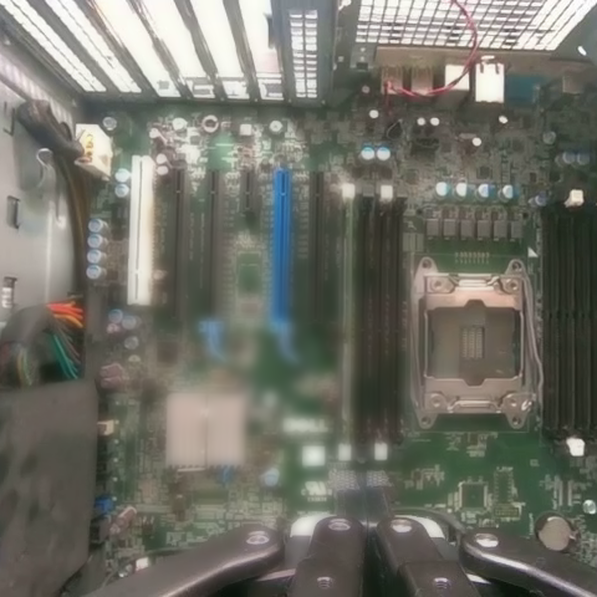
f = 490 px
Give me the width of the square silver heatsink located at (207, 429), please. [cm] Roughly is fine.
5 cm
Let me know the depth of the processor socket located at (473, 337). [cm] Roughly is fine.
30 cm
